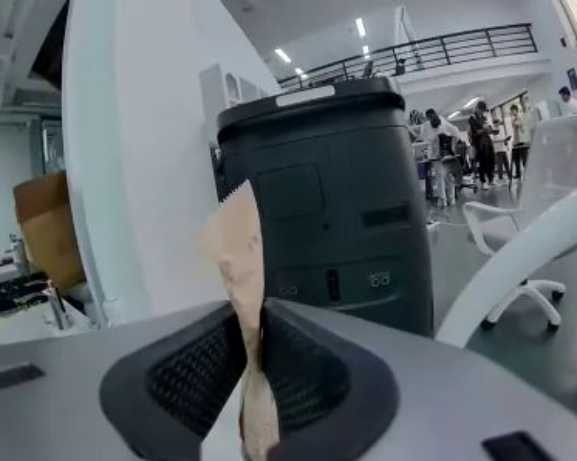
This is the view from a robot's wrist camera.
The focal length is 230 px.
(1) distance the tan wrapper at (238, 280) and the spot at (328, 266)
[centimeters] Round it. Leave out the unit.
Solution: 50
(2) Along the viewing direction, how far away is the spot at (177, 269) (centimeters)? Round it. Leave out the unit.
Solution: 42
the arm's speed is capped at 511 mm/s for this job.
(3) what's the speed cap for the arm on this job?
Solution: it's capped at 511 mm/s.
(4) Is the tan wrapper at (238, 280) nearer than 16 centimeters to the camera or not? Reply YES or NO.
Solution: YES
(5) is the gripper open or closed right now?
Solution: it's closed, with its fingers pinched together.
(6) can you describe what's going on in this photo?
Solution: a gripper with dark, textured fingers is holding a crinkled tan wrapper with a jagged top edge, in front of a big black bin-like container. it's a bright indoor space with white walls, a brown cardboard box on the left and a white office chair on the right. some people are standing in the background below a railed upper level.
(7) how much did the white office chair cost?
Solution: i can't tell its price from a photo.
